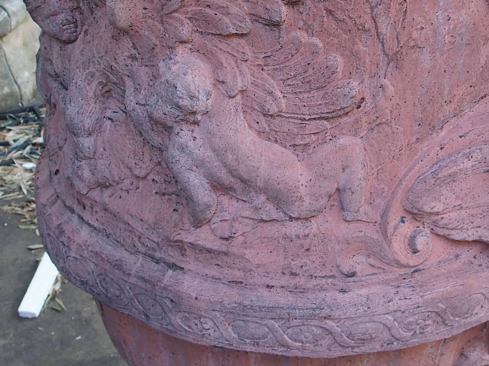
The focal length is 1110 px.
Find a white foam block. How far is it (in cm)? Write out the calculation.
Location: (39, 289)
Edges: (25, 318), (51, 260)
Span in the image = √((51 − 25)² + (318 − 260)²) = 64 px
Real span ≈ 10.5 cm
Depth = focal length × real span / span in the image = 1110 × 10.5 / 64 = 182.1 cm
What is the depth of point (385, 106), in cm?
93.9
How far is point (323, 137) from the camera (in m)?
0.93
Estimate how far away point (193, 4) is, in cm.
90.9
